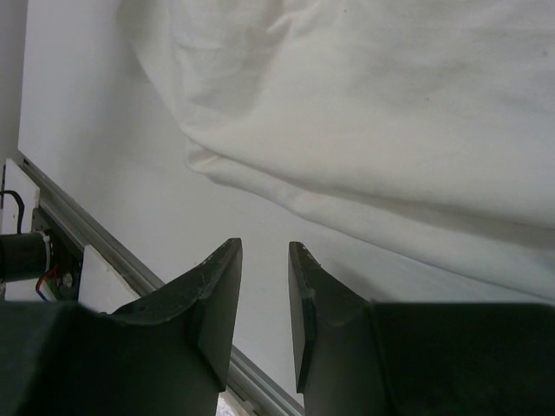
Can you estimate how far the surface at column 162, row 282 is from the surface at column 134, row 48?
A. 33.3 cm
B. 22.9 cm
B

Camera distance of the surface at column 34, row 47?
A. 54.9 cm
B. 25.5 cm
A

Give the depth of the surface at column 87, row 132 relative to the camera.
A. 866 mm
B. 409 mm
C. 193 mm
B

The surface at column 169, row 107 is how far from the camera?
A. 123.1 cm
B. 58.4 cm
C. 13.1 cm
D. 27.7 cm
D

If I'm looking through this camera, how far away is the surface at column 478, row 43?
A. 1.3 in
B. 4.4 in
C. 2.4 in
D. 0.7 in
B

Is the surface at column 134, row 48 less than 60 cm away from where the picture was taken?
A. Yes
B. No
A

